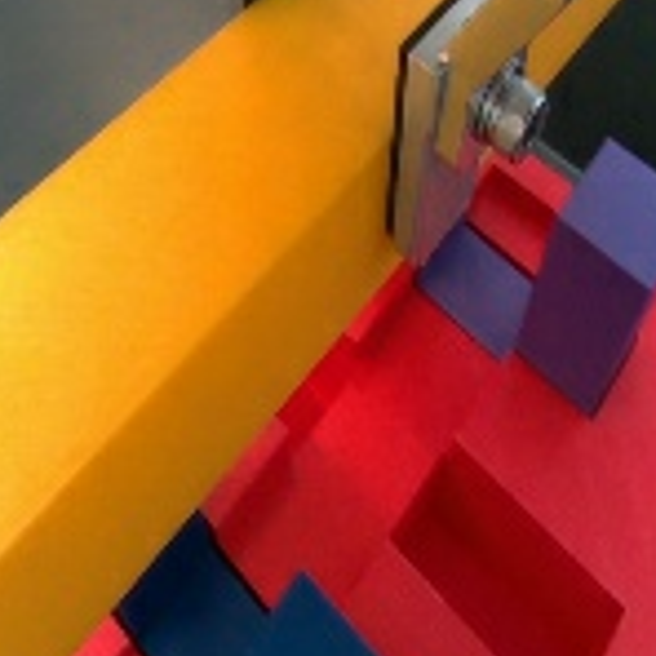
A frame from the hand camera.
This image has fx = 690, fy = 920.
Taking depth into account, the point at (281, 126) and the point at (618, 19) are twenty-four centimetres apart.
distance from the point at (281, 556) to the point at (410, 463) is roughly five centimetres
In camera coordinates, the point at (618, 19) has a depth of thirty centimetres.
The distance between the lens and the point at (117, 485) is ten centimetres.
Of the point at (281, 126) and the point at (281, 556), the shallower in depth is the point at (281, 126).
